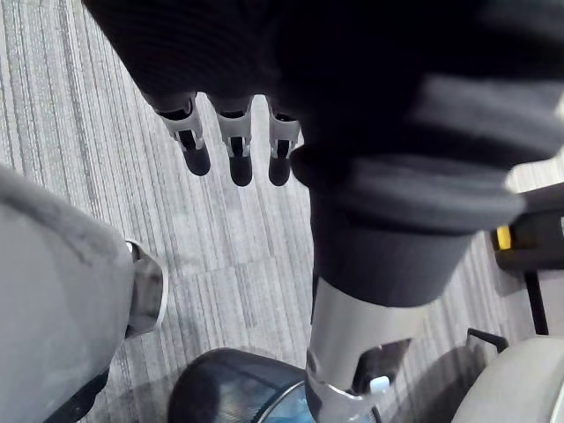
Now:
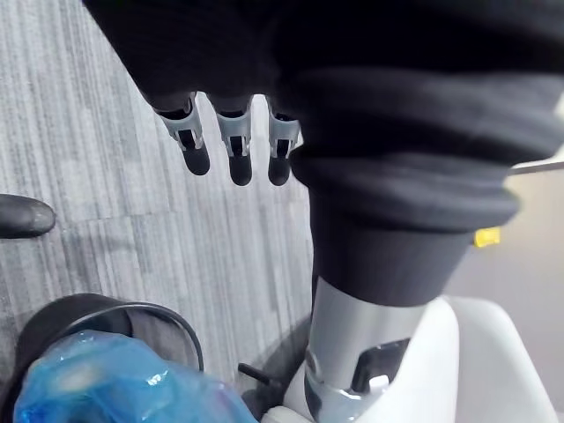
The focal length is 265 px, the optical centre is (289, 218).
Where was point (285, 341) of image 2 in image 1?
[397, 403]
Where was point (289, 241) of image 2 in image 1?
hidden
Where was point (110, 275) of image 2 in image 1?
[218, 332]
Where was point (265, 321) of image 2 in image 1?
hidden
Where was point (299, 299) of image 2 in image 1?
hidden
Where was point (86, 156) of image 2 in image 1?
[194, 208]
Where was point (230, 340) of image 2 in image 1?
hidden
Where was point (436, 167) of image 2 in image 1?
on the gripper
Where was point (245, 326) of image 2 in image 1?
hidden
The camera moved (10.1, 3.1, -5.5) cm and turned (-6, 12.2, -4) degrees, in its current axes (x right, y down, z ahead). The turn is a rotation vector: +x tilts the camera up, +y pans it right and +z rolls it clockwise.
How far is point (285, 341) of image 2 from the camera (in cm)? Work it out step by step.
Match in image 1: (397, 403)
Lens distortion: small
Without the rotation = (397, 403) rotated by (6, -12.2, 4) degrees = (321, 360)
Shift in x = 321 - 285 = 36 px
Pixels from centre = 321 - 289 = 32 px
Depth = (focal length * move right - pixels from centre * move ahead) / shift = (265 * 10.1 - 32 * (-5.5)) / 36 = (2676.5 - (-176)) / 36 = 2852.5 / 36 = 79.2 cm
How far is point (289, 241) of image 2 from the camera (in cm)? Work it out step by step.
Match in image 1: hidden, so can't triangulate
Depth by eye: about 83.8 cm
